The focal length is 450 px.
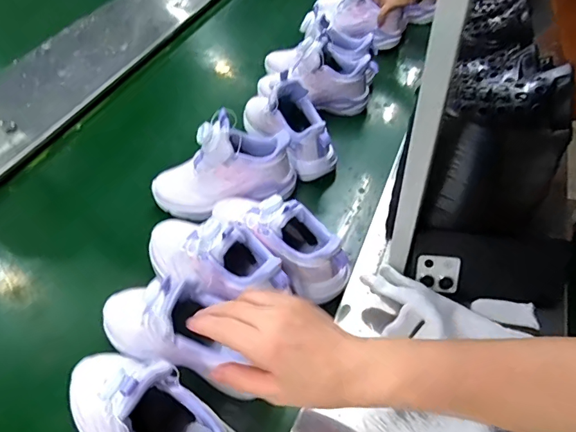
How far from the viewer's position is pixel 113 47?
93.7 cm

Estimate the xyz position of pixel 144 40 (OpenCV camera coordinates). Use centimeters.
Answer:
(-31.0, -38.0, 97.2)

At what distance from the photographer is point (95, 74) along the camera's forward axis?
882 millimetres

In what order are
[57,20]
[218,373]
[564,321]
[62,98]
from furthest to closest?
[57,20], [62,98], [564,321], [218,373]

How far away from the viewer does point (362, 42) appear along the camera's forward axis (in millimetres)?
807

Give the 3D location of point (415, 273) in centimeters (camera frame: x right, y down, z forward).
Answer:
(14.4, 6.5, 50.5)

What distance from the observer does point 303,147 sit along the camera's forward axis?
0.653m

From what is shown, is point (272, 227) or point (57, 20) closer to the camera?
point (272, 227)

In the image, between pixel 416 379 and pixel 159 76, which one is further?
pixel 159 76

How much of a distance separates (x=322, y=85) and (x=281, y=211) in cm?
34.4

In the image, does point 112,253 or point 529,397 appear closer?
point 529,397

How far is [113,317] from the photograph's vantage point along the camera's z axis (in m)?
0.506

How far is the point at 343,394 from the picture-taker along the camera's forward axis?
313 mm

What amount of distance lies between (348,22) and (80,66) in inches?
21.75

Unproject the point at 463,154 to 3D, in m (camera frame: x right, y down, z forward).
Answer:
(0.183, -0.064, 0.468)

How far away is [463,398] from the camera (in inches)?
12.41

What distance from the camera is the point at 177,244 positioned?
21.66 inches

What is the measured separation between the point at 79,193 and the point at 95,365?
13.22 inches

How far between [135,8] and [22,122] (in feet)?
1.399

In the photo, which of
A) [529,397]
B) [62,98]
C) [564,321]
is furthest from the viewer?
[62,98]

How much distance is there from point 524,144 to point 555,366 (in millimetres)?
225

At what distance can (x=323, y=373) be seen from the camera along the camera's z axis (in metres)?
0.315

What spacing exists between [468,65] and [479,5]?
7.16 inches
